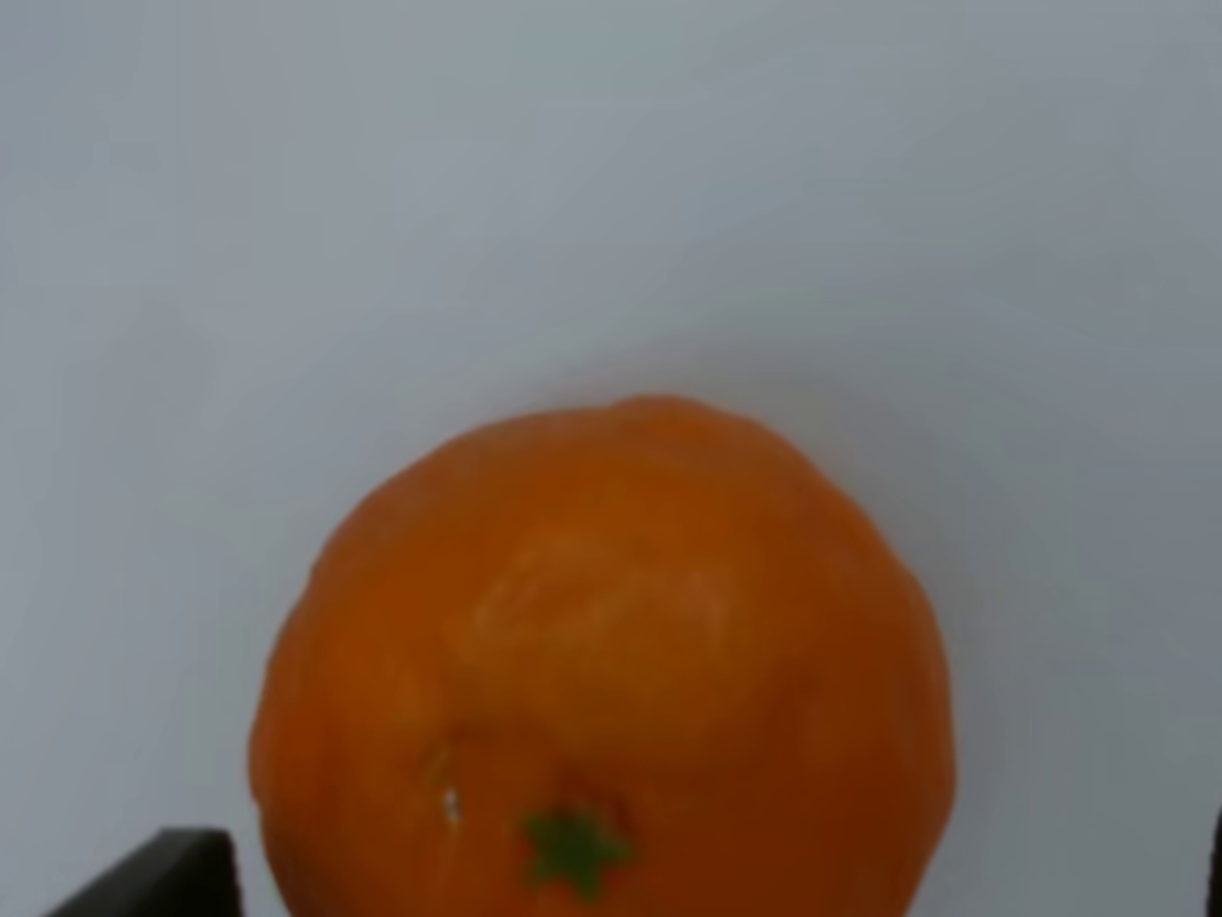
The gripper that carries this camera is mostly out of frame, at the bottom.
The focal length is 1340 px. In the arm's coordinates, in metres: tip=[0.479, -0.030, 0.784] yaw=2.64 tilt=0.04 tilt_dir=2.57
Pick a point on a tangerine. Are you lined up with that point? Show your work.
Tangerine: pixel (603, 746)
Where the gripper would land: (729, 891)
Gap right in the picture ≈ -0.010 m
Gap up in the picture ≈ 0.018 m
Picture right, in the arm's axes = (cos(yaw), sin(yaw)) = (cos(2.64), sin(2.64)) = (-0.877, 0.481)
Picture up, in the arm's axes = (-sin(yaw), cos(yaw)) = (-0.481, -0.877)
Move = gap right × picture right + gap up × picture up = -0.010 × (-0.877, 0.481) + 0.018 × (-0.481, -0.877) = (0.000, -0.021) m
New position = tip + move = (0.479, -0.030) + (0.000, -0.021) = (0.479, -0.051) m
Length of the move = √(0.000² + (-0.021)²) = 0.021 m
Lined up (within 0.02 m)? 0.021 ≥ 0.02, so no
